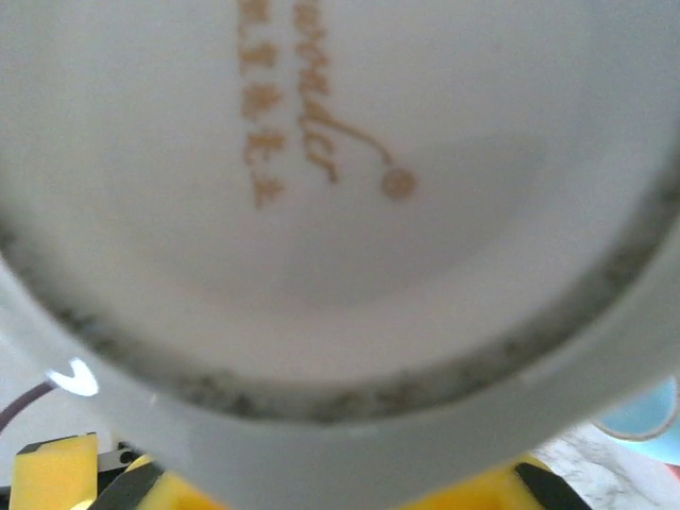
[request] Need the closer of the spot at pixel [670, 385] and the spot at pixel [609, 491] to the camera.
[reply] The spot at pixel [670, 385] is nearer.
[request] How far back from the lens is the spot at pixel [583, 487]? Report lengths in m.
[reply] Around 0.332m.
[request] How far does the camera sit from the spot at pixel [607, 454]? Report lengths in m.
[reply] About 0.323m from the camera.
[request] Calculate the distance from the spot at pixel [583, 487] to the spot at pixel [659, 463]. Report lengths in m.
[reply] Around 0.063m.
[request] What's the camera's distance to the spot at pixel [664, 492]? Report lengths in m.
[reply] Close to 0.287m.
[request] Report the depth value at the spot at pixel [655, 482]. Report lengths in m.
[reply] That's 0.292m.
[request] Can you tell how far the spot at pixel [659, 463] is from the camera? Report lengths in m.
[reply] 0.293m from the camera.
